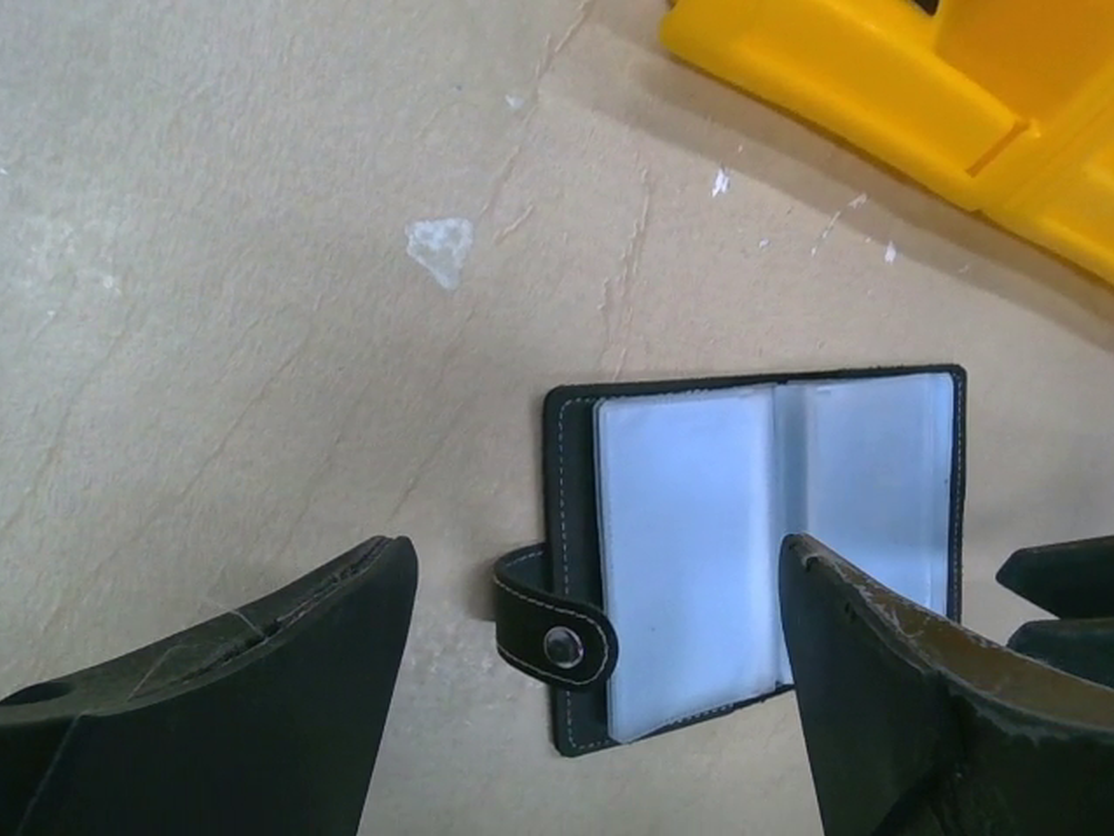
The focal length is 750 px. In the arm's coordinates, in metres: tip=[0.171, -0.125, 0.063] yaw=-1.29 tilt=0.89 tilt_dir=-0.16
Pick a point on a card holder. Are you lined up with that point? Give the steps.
Card holder: at (706, 466)
Where the gripper would land, going straight down: (503, 510)
Gap right in the image ≈ 0.058 m
Gap up in the image ≈ 0.009 m
Image right, in the arm's axes = (cos(yaw), sin(yaw)) = (cos(-1.29), sin(-1.29)) = (0.277, -0.961)
Image up, in the arm's axes = (-sin(yaw), cos(yaw)) = (0.961, 0.277)
Move = gap right · image right + gap up · image up = 0.058 · (0.277, -0.961) + 0.009 · (0.961, 0.277) = (0.025, -0.053) m
Target = tip + move = (0.171, -0.125) + (0.025, -0.053) = (0.196, -0.178) m
Length of the move = √(0.025² + (-0.053)²) = 0.059 m
Lined up (within 0.02 m)? 0.059 ≥ 0.02, so no
